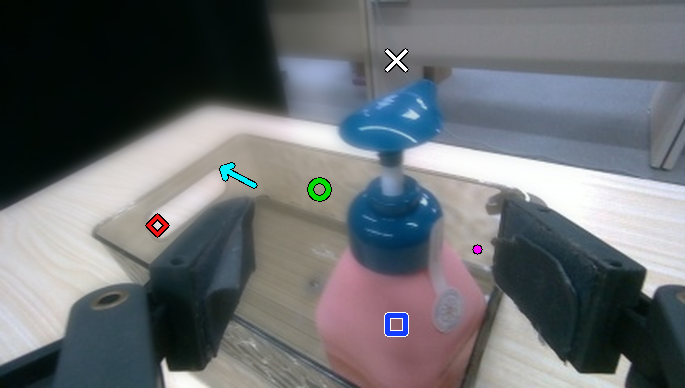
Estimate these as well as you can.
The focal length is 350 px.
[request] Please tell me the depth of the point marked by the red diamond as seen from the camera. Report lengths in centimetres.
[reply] Around 37.0 centimeters
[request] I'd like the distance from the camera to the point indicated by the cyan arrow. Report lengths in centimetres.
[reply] Around 33.4 centimeters
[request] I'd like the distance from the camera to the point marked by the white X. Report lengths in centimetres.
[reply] Around 162.3 centimeters
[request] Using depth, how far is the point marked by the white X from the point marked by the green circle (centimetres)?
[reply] Around 145.7 centimeters
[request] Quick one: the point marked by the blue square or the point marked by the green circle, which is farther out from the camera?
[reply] The point marked by the green circle
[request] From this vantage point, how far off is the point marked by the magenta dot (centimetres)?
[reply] Around 26.9 centimeters
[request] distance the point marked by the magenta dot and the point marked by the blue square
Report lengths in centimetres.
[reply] Around 15.7 centimeters
